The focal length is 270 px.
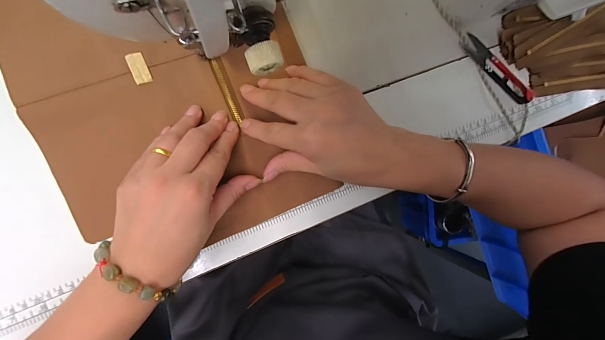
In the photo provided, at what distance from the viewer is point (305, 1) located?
0.273 meters

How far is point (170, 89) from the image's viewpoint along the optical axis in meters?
0.257

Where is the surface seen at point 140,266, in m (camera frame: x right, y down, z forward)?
(-0.121, 0.072, 0.200)

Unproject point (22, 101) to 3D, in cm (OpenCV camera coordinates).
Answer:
(-24.3, -5.9, 23.3)

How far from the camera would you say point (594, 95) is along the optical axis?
326 millimetres

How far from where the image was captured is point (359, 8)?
28.7 centimetres

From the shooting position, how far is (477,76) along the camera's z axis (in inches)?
12.14

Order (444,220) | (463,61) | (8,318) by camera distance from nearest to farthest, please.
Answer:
(8,318) < (463,61) < (444,220)

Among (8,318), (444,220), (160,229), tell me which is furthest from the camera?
(444,220)

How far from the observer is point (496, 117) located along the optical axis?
314 mm

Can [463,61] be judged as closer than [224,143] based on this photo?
No

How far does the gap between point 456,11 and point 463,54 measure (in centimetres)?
4.7

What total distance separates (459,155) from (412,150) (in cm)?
4.3

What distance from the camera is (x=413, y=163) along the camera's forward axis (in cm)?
22.8

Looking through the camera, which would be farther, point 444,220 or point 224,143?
point 444,220

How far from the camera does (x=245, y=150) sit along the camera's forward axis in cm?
26.7

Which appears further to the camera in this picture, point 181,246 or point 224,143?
point 224,143

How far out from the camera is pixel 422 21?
0.301 meters

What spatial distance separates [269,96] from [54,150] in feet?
0.646

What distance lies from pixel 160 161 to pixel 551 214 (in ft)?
1.140

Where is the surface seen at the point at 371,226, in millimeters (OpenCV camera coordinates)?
(116, 95, 451)

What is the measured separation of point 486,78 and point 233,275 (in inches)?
16.68

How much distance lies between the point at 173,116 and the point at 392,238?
14.94 inches
